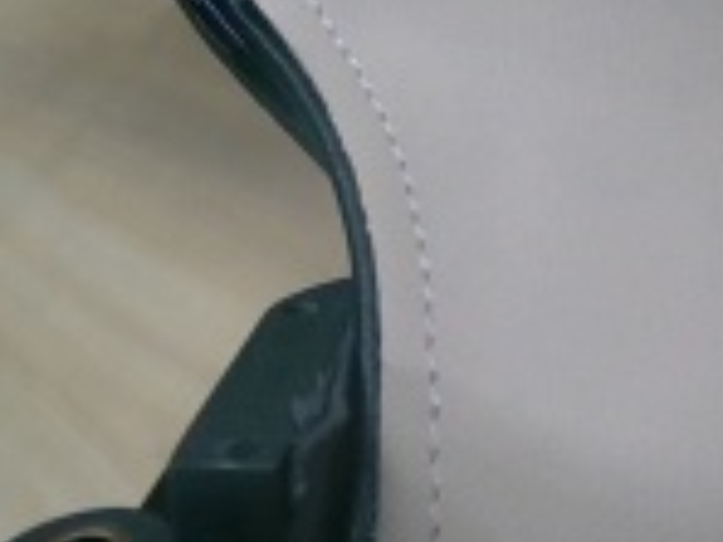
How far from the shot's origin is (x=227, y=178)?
0.427 meters

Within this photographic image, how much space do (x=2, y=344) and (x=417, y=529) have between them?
40.8cm

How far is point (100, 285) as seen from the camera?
44.0 cm

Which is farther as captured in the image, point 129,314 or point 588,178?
point 129,314

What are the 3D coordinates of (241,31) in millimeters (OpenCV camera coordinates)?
(-9, -20, 91)

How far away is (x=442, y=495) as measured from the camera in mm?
77

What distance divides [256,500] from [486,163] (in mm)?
33

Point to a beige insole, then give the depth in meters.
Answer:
[657,197], 0.082 meters

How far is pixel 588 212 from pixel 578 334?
10 millimetres

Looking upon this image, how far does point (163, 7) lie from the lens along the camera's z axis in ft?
1.666

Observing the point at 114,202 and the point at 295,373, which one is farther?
the point at 114,202

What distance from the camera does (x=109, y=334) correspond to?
1.386 feet

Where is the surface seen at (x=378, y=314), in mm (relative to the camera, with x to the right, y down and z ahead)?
(2, 3, 83)

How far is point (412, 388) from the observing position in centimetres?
8.1

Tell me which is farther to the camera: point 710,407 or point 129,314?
point 129,314

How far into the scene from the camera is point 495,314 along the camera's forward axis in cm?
8.1

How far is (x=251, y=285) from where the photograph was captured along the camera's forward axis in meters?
0.391
